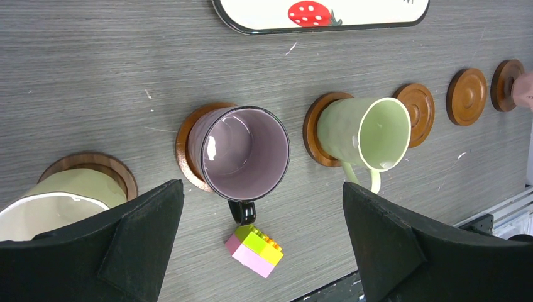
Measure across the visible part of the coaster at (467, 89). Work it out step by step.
Actual span ≈ 10.7 cm
Edge pixels: (464, 125), (468, 69)
Apparent span = √((468 - 464)² + (125 - 69)²) = 56 px
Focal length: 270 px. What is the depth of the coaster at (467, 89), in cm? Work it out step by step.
Depth = focal length × actual span / apparent span = 270 × 10.7 / 56 = 51.6 cm
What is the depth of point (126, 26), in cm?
27.3
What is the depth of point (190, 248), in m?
0.34
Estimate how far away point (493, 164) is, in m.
0.62
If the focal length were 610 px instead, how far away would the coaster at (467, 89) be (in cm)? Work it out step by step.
Depth = focal length × actual span / apparent span = 610 × 10.7 / 56 = 116.6 cm
